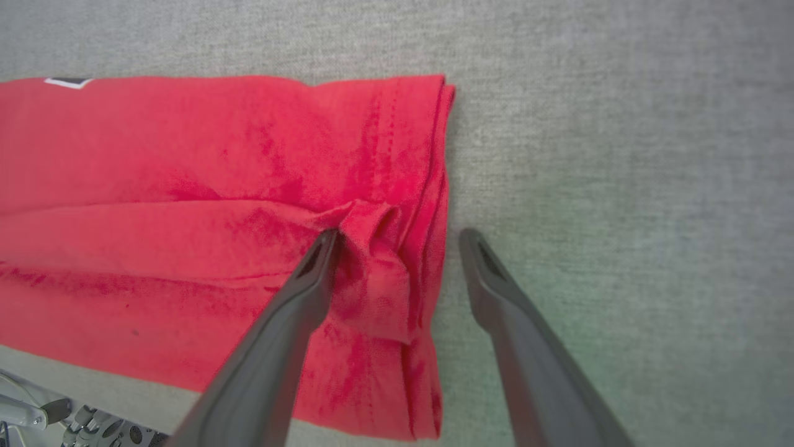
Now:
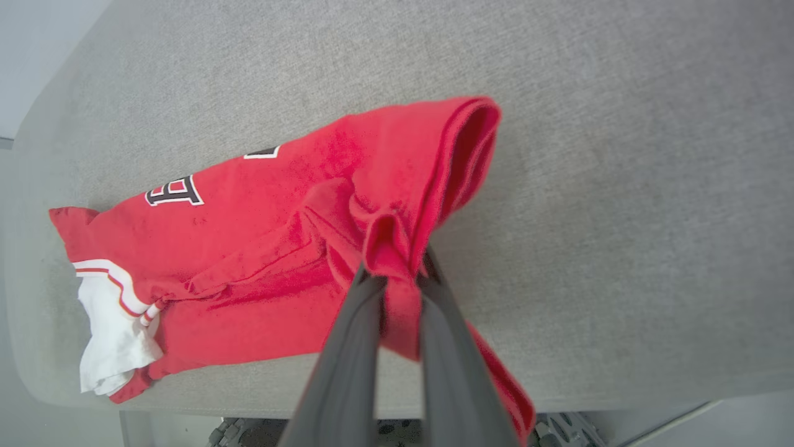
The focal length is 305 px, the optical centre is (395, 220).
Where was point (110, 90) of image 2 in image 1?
out of view
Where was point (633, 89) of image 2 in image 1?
out of view
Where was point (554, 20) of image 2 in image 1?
out of view
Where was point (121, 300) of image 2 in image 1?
out of view
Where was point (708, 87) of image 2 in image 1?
out of view
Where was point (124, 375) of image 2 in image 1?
out of view
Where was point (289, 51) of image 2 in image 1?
out of view
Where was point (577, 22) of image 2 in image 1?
out of view
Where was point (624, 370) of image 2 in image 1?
out of view
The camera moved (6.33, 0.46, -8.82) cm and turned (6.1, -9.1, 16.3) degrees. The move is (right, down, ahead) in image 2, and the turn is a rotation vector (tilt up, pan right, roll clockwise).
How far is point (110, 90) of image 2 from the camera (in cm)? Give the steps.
Same point in image 1: out of view, so can't triangulate
Estimated depth ≈ 30.5 cm
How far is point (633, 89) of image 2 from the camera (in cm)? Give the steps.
Same point in image 1: out of view, so can't triangulate
Estimated depth ≈ 12.9 cm
